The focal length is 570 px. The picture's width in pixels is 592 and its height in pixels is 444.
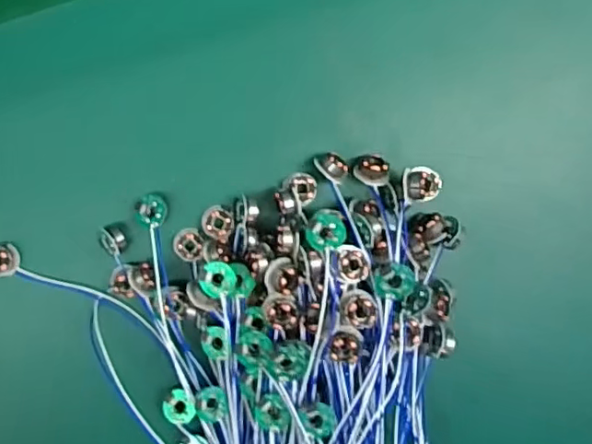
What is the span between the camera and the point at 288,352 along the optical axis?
0.266 m

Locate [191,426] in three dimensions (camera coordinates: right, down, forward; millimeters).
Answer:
(-57, 106, 296)

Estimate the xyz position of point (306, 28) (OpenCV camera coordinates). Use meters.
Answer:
(0.003, -0.112, 0.326)

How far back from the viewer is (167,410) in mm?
295

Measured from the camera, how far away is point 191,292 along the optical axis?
10.99 inches

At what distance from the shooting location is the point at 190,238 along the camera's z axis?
0.292 metres

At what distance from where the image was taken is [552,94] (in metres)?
0.348

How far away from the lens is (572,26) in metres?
0.347

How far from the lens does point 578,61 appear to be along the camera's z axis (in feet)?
1.136

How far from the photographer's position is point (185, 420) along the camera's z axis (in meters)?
0.295

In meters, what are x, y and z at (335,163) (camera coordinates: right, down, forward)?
(0.017, -0.030, 0.291)

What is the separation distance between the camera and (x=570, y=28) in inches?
13.66
